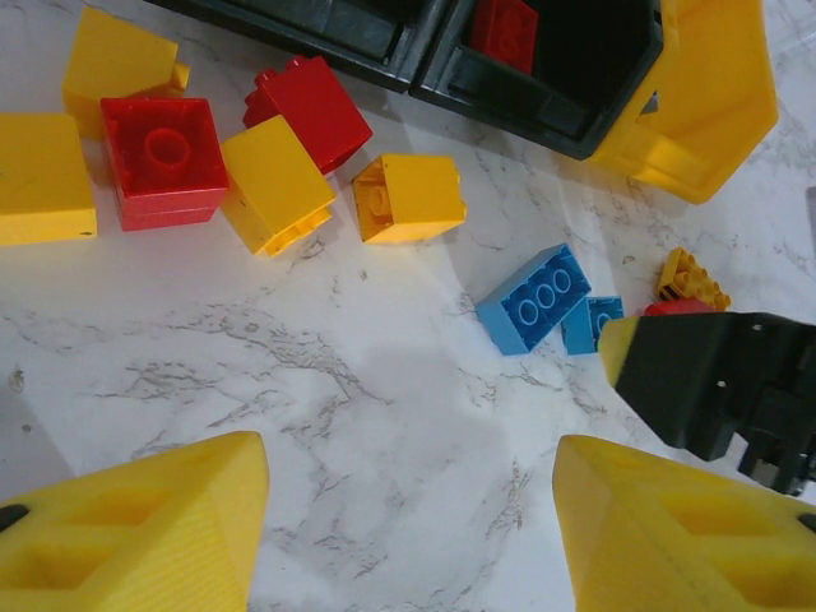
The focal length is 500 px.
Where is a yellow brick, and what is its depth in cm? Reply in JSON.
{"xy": [46, 200], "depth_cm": 14.8}
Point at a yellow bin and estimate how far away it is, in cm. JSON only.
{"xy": [709, 77], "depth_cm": 34.3}
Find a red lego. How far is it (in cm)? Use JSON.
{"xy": [307, 94], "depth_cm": 19.9}
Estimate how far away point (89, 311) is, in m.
0.176
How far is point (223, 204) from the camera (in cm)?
19.8
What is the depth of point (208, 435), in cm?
19.0
